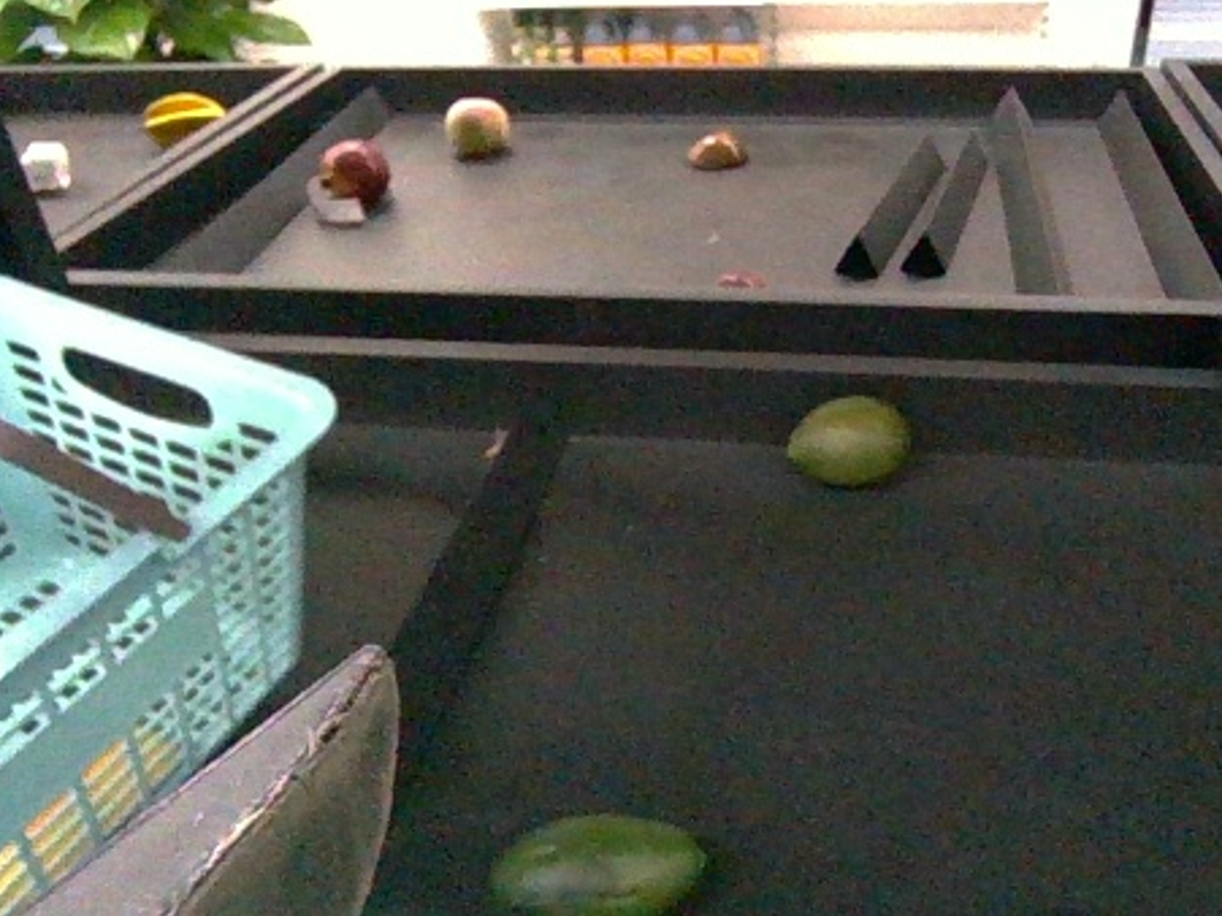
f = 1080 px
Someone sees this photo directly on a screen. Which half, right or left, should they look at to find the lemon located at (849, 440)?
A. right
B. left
A. right
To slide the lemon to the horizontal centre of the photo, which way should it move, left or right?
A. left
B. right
A. left
